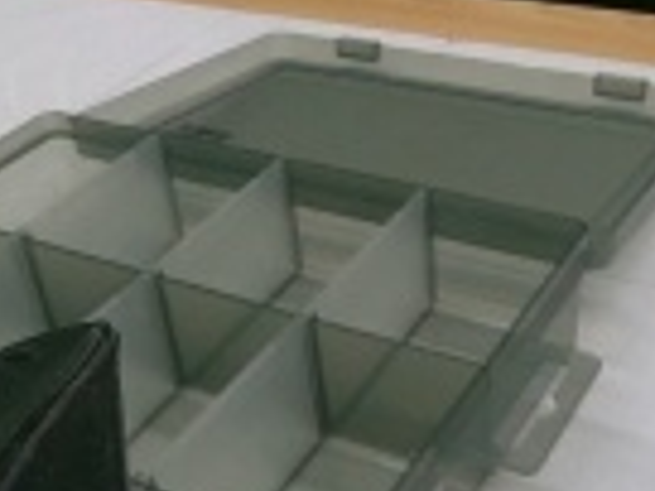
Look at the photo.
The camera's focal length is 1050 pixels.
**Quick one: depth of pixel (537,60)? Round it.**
46 cm.

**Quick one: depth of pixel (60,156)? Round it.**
36 cm.

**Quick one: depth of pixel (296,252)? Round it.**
34 cm.

